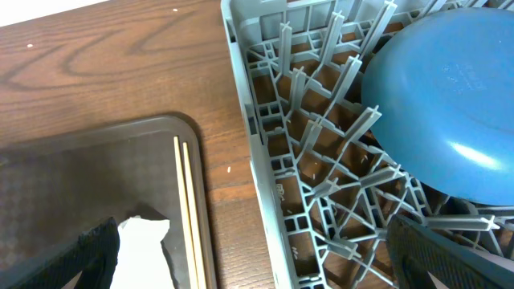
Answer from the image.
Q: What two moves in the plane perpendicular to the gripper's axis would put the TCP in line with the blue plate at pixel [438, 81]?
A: 6.1in right, then 1.1in up.
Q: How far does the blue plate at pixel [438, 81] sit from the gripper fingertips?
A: 8.6in.
